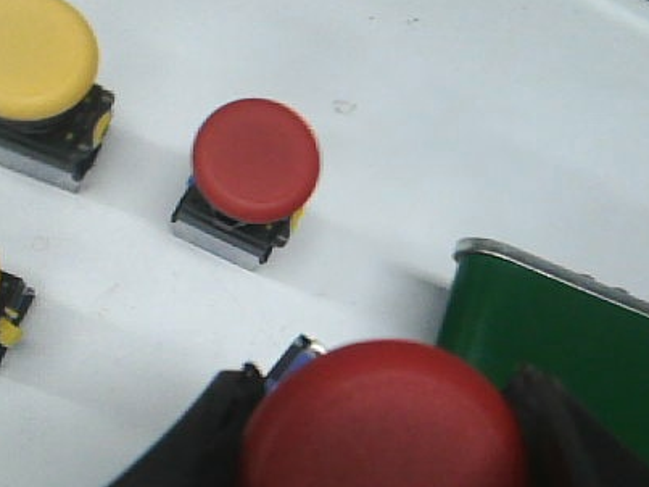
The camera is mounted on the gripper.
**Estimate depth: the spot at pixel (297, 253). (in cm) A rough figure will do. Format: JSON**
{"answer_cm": 31}

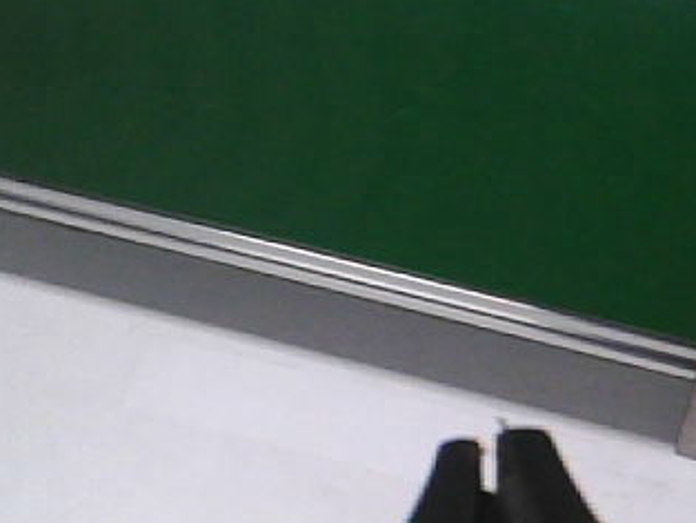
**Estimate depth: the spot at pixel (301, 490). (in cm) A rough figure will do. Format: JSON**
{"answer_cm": 39}

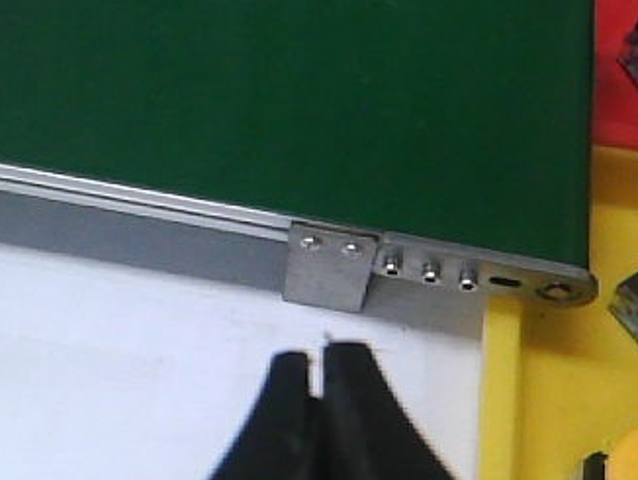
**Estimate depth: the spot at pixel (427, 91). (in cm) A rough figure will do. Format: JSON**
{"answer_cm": 38}

